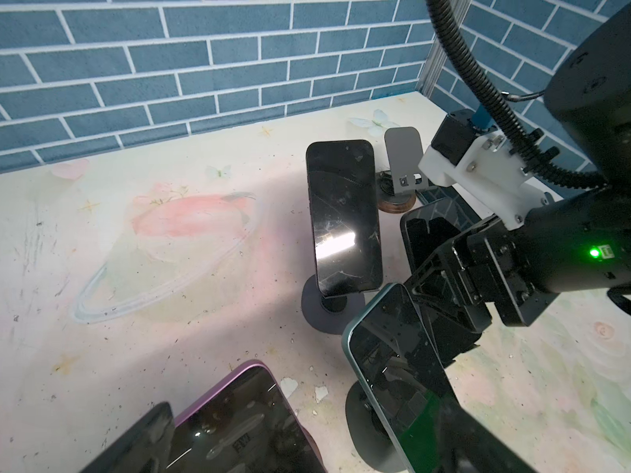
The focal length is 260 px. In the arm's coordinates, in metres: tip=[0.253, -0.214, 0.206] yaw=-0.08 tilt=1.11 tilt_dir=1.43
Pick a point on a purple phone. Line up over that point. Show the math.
Purple phone: at (239, 432)
Where the gripper would land: (282, 437)
Gap right in the image ≈ -0.025 m
Gap up in the image ≈ 0.001 m
Image right, in the arm's axes = (cos(yaw), sin(yaw)) = (cos(-0.08), sin(-0.08)) = (0.997, -0.080)
Image up, in the arm's axes = (-sin(yaw), cos(yaw)) = (0.080, 0.997)
Move = gap right × image right + gap up × image up = -0.025 × (0.997, -0.080) + 0.001 × (0.080, 0.997) = (-0.025, 0.003) m
New position = tip + move = (0.253, -0.214) + (-0.025, 0.003) = (0.228, -0.211) m
Length of the move = √((-0.025)² + 0.003²) = 0.025 m
Lined up already (within 0.02 m)? 0.025 ≥ 0.02, so no
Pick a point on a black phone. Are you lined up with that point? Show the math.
Black phone: at (340, 161)
Where the gripper would land: (282, 437)
Gap right in the image ≈ 0.049 m
Gap up in the image ≈ 0.221 m
Image right, in the arm's axes = (cos(yaw), sin(yaw)) = (cos(-0.08), sin(-0.08)) = (0.997, -0.080)
Image up, in the arm's axes = (-sin(yaw), cos(yaw)) = (0.080, 0.997)
Move = gap right × image right + gap up × image up = 0.049 × (0.997, -0.080) + 0.221 × (0.080, 0.997) = (0.067, 0.216) m
New position = tip + move = (0.253, -0.214) + (0.067, 0.216) = (0.320, 0.002) m
Length of the move = √(0.067² + 0.216²) = 0.226 m
Lined up (within 0.02 m)? 0.226 ≥ 0.02, so no
